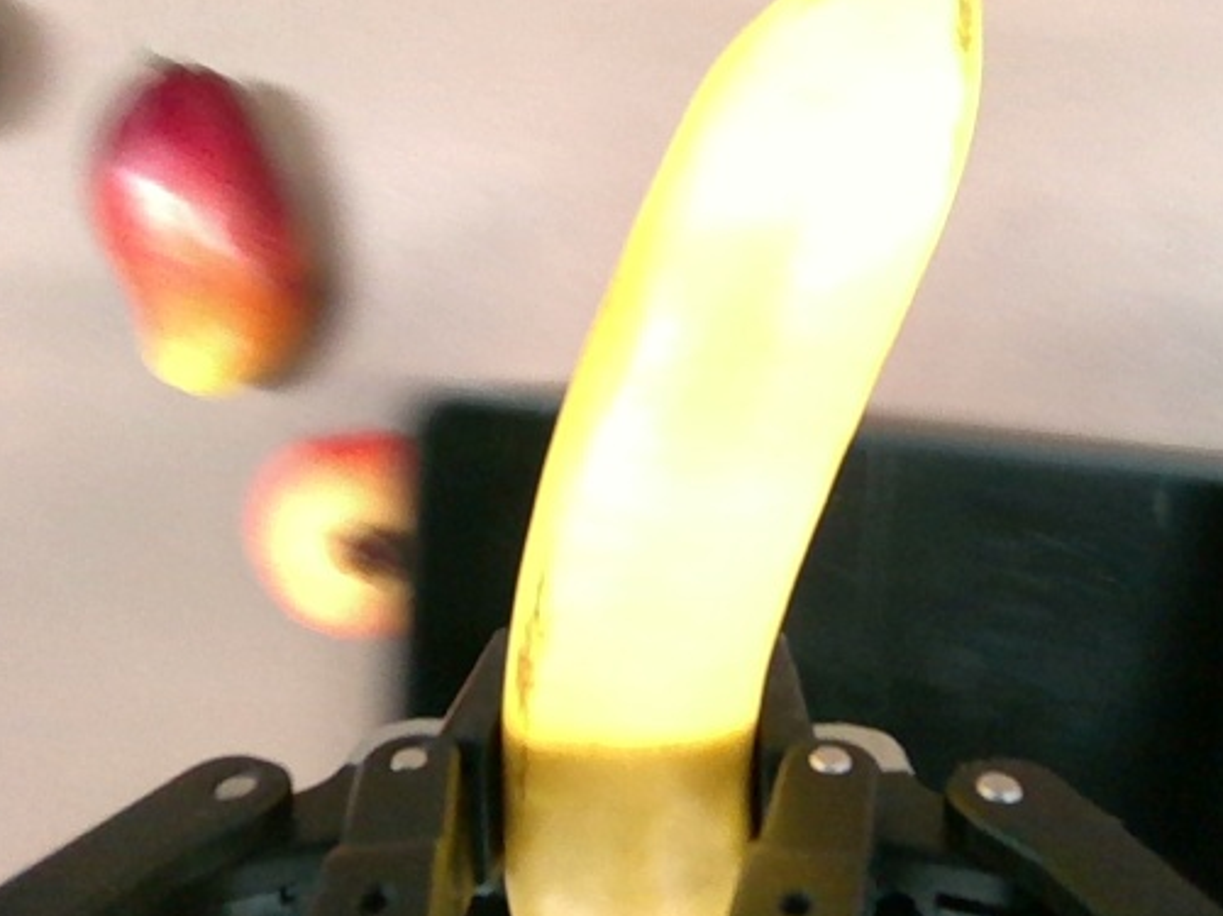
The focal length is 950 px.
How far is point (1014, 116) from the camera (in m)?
0.356
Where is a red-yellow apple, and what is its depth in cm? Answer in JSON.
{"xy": [330, 506], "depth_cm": 32.8}
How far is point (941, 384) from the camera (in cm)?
36.8
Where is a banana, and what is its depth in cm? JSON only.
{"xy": [797, 206], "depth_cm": 10.8}
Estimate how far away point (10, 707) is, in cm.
41.1
